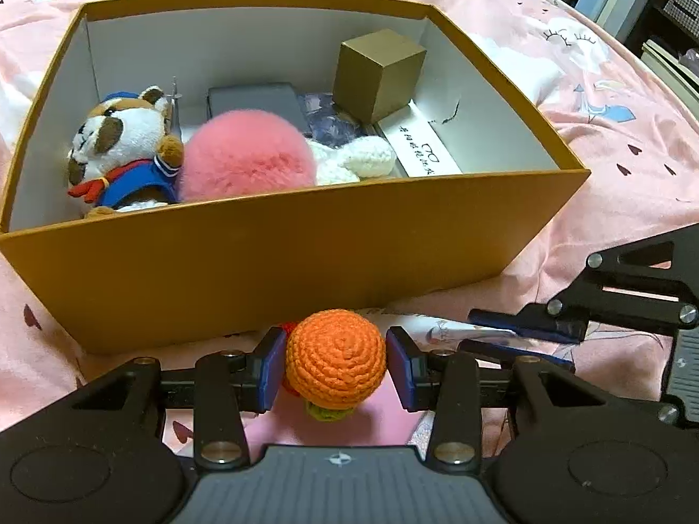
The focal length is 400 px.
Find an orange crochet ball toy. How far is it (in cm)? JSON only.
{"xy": [334, 357], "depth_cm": 14.0}
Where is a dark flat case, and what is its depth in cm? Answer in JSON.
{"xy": [258, 99], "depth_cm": 29.8}
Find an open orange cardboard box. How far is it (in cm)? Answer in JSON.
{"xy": [252, 259], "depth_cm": 16.1}
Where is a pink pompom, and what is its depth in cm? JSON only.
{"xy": [246, 158], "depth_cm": 18.1}
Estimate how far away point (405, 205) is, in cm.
16.4
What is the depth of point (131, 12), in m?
0.226
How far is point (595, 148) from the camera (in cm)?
29.8
